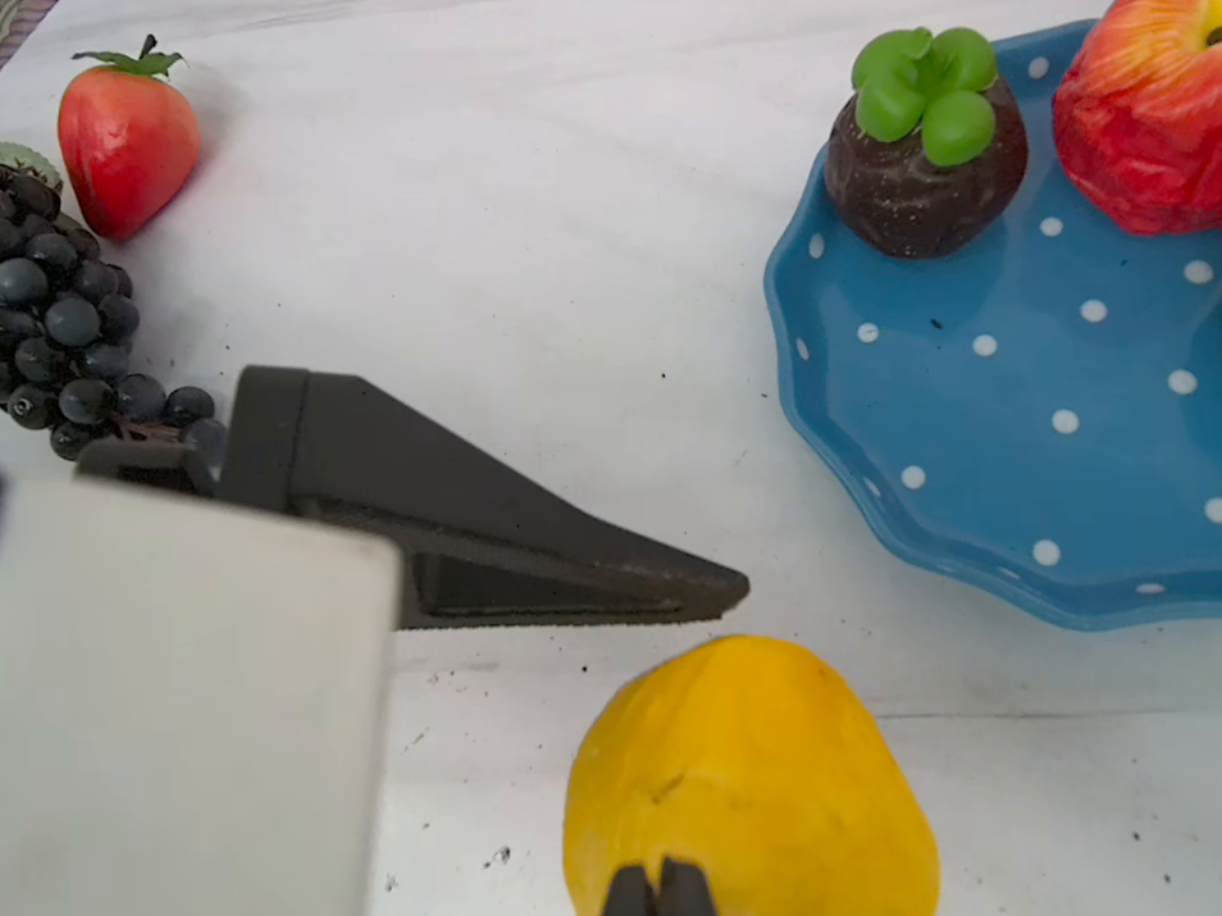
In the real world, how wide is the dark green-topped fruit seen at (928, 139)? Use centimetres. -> 5.8 cm.
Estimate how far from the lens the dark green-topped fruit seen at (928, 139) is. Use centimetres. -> 25.2 cm.
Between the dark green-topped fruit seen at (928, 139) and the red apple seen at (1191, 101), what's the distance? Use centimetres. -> 6.7 cm.
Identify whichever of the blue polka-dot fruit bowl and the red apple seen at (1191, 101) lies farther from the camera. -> The blue polka-dot fruit bowl.
